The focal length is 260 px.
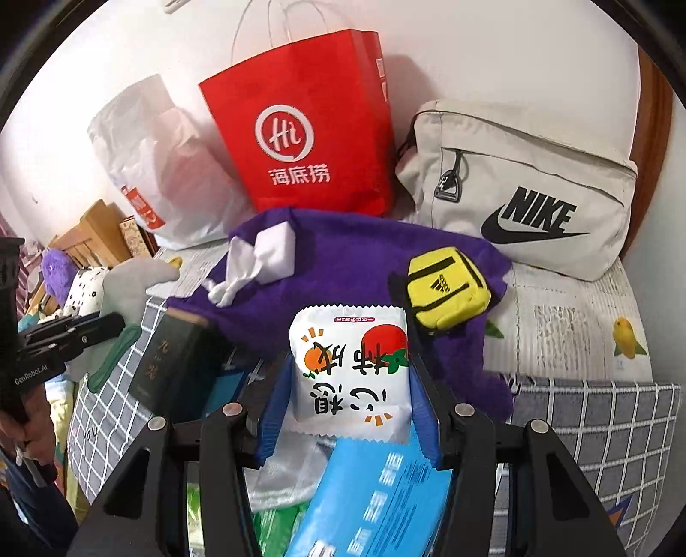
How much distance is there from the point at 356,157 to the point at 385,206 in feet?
0.280

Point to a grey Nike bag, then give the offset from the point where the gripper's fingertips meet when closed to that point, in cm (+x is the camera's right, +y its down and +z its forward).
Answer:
[523, 189], offset (19.1, -14.9, 9.8)

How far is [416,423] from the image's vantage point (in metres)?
0.087

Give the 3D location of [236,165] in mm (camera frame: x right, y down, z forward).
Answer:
(-174, -197, 351)

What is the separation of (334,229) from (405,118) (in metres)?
0.214

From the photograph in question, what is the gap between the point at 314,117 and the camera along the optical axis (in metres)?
0.259

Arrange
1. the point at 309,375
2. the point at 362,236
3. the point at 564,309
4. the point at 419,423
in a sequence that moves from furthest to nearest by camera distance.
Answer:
1. the point at 362,236
2. the point at 564,309
3. the point at 309,375
4. the point at 419,423

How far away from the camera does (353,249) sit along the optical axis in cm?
34.5

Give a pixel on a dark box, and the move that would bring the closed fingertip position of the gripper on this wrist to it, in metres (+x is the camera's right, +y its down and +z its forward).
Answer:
(172, 364), offset (-0.179, 0.038, 0.087)

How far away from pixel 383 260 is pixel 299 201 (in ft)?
0.528

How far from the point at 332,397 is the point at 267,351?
0.156m

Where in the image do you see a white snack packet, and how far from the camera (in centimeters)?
(350, 364), 10.6 centimeters

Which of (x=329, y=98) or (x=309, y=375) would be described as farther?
(x=329, y=98)

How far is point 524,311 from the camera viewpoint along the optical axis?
24.9cm

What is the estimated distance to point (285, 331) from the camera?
0.931 ft

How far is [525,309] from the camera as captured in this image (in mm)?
249

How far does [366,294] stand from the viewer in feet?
0.981

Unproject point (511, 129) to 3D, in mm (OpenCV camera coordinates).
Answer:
(183, -182, 212)

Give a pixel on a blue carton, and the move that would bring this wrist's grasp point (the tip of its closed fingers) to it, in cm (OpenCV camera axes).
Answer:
(377, 493), offset (1.8, 9.2, 0.2)

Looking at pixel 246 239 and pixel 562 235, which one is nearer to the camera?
pixel 562 235

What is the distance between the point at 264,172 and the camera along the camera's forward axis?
1.136ft
